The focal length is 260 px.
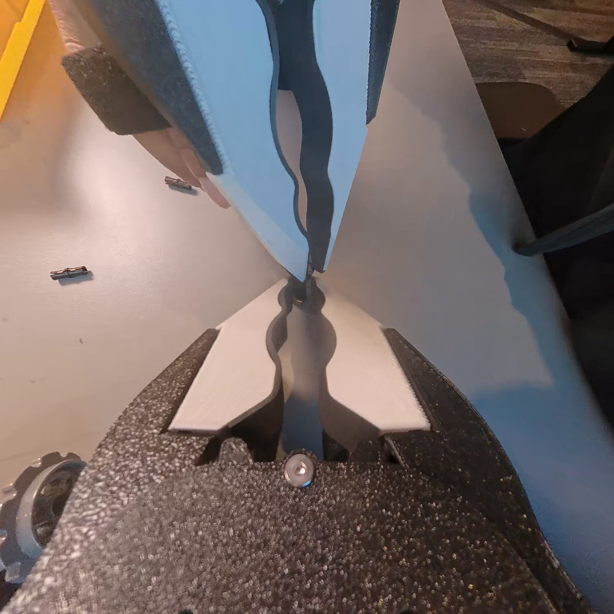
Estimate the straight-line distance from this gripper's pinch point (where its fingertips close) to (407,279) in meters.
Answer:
0.071

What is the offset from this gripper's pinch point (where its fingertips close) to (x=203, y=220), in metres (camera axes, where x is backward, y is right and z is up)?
(-0.016, -0.068, 0.042)

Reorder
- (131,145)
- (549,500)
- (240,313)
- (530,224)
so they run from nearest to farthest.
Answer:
1. (240,313)
2. (549,500)
3. (131,145)
4. (530,224)

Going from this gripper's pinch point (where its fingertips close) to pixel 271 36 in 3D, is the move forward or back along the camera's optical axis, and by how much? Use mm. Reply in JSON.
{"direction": "back", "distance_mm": 85}

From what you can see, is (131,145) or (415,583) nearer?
(415,583)

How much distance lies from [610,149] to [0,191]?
373 mm

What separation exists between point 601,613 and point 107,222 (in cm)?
34.4

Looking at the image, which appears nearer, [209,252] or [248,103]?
[248,103]

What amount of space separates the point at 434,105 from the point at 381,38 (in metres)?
0.188

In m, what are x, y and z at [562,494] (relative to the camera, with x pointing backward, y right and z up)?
(-0.145, 0.143, -0.105)

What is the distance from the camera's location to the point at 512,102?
0.341 m

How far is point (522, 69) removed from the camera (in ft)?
4.668

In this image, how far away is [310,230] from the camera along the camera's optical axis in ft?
0.398

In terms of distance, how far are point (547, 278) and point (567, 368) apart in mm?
64

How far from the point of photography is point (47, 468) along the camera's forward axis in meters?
0.101

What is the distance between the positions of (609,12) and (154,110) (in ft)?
10.486

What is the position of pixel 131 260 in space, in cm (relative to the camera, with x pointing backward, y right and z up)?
(-15.5, -10.5, 2.8)

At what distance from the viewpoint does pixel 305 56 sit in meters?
0.078

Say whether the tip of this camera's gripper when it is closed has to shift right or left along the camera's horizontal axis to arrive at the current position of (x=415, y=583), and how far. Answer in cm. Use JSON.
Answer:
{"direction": "right", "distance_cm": 1.6}

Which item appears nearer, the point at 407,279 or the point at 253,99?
the point at 253,99

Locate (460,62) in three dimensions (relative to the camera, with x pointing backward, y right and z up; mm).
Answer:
(-248, 148, 235)

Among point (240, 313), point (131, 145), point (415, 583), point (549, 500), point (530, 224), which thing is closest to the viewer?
point (415, 583)

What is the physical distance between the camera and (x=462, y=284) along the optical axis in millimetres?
177

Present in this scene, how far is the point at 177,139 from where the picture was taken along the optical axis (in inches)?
3.72

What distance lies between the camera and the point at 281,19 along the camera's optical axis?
77 mm

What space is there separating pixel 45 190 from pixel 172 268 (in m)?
0.096

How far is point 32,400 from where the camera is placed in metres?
0.128
